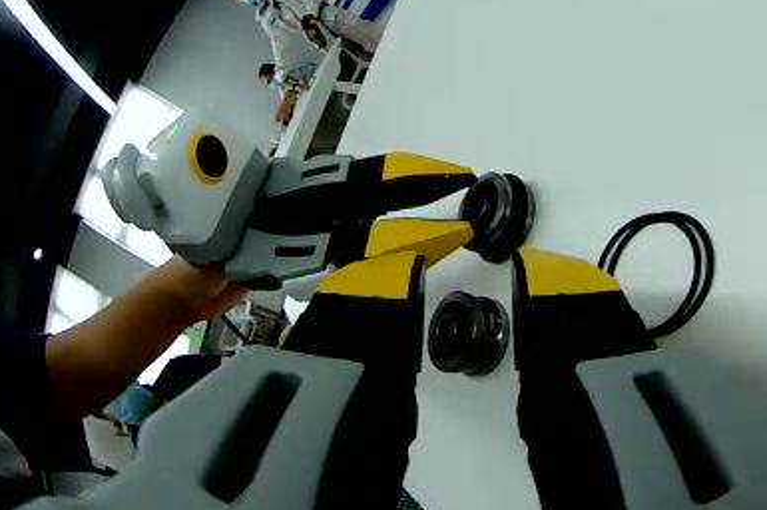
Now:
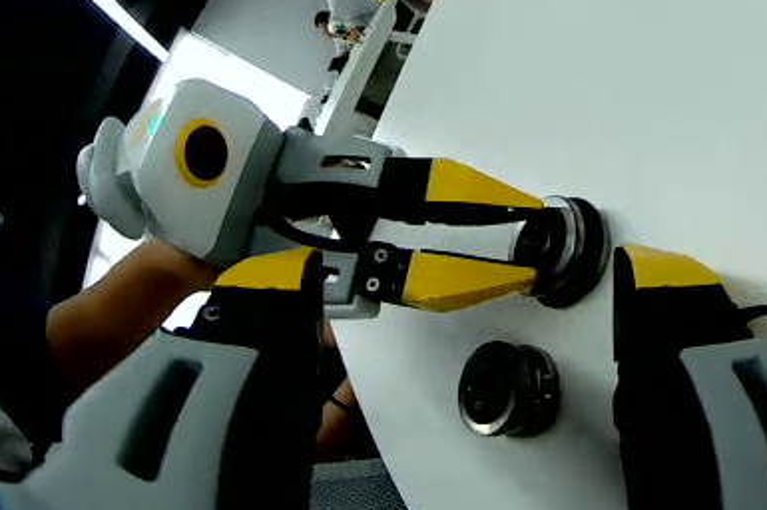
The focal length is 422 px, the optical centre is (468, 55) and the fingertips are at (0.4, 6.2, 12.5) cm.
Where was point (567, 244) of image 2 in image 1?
[498, 209]
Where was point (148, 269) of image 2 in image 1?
[152, 294]
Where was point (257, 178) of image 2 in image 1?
[251, 187]
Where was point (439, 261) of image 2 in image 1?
[395, 225]
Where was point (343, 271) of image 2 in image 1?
[319, 247]
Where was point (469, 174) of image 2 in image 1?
[416, 158]
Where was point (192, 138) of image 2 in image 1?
[200, 144]
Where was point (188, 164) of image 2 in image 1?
[198, 163]
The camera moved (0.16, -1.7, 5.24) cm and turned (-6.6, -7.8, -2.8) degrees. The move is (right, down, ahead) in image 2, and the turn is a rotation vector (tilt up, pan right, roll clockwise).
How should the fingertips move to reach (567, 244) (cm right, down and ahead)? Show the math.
Same point in image 1: (498, 209)
Lens distortion: too large to triangulate
Depth by eye: about 13.5 cm
Right of the camera: about 3.5 cm
Down from the camera: about 6.6 cm
From the fingertips = (right, down, depth) - fingertips = (3.5, 6.6, 13.5) - (0.4, 6.2, 12.5) = (3.1, 0.4, 1.0) cm
Would the fingertips close on that exact spot? maybe
